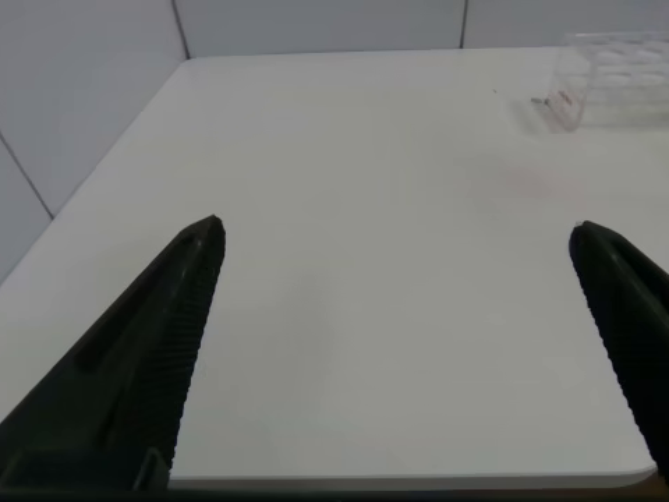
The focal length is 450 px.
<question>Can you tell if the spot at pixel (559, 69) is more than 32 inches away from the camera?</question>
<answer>No</answer>
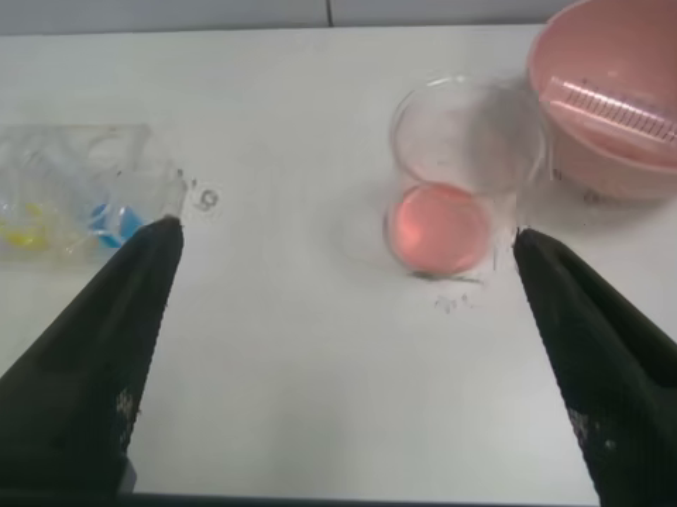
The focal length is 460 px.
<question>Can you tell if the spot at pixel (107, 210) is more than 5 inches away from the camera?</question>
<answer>Yes</answer>
